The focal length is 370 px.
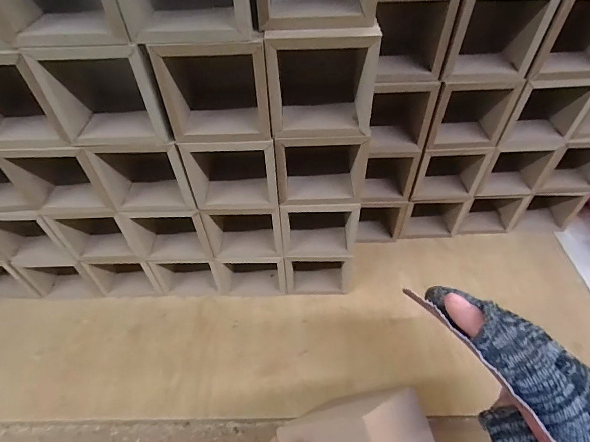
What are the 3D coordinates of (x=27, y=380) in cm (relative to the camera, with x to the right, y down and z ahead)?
(-23.0, 13.7, 31.8)

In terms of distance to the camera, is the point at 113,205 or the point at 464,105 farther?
the point at 464,105

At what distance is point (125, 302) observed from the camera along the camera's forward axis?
0.36 meters

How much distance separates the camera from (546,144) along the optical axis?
0.32 meters

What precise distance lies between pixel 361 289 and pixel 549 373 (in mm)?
205

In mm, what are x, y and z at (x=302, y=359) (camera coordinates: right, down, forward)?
(7, 121, 322)

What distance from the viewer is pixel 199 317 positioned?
353mm

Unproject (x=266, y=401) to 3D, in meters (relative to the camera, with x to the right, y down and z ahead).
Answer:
(-0.023, 0.147, 0.301)

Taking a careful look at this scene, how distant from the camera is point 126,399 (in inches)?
11.97

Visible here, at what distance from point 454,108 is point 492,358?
0.781 feet

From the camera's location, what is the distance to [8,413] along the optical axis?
0.30 meters

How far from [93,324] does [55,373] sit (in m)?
0.05

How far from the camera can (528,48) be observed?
260 millimetres

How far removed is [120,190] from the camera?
27.5 cm

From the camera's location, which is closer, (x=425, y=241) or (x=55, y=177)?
(x=55, y=177)

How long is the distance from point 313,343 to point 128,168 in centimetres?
21.5

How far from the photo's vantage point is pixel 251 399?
11.88 inches

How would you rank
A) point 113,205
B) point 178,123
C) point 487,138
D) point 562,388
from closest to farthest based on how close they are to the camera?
point 562,388 → point 178,123 → point 113,205 → point 487,138

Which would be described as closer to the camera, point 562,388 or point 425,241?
point 562,388

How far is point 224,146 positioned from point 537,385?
0.690 ft

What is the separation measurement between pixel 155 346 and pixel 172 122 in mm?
210

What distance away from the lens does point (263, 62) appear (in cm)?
19.9

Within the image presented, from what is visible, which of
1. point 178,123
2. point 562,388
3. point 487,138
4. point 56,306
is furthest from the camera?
point 56,306
